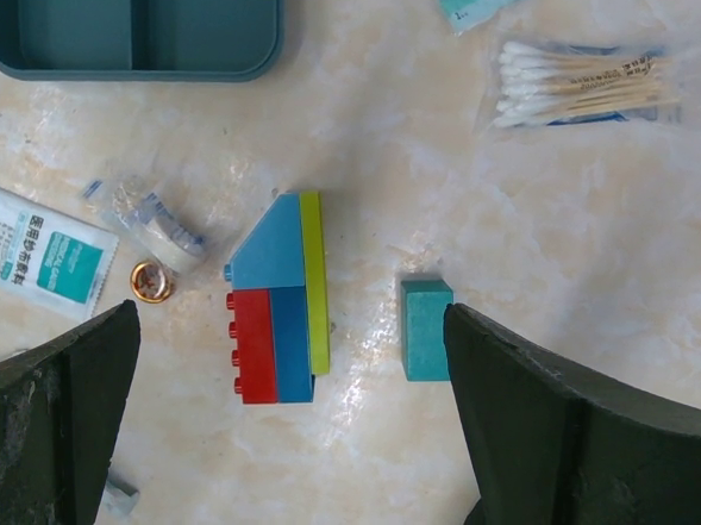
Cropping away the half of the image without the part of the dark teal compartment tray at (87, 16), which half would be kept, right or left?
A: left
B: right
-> A
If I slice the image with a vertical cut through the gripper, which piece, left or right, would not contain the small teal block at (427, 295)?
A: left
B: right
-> A
